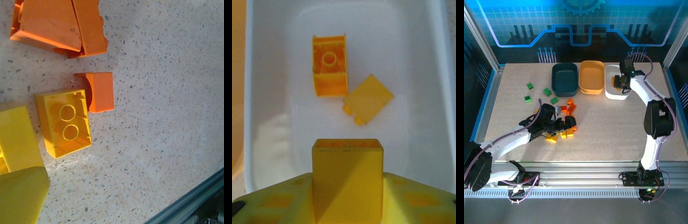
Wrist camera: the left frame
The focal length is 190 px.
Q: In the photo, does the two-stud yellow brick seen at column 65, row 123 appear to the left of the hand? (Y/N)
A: Y
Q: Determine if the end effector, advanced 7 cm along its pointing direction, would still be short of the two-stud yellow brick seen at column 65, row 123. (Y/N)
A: N
